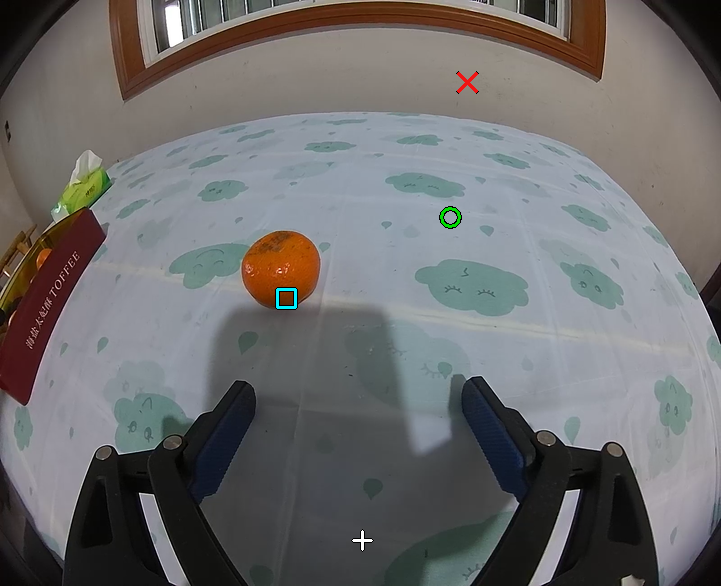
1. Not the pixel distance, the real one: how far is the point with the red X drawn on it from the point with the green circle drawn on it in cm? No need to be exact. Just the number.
59
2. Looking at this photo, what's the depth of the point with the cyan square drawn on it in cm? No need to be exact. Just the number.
14
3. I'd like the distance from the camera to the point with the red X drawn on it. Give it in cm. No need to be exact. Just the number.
48
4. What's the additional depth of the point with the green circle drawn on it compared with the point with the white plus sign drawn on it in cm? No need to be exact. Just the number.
12
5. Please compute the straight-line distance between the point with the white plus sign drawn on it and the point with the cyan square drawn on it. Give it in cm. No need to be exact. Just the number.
12
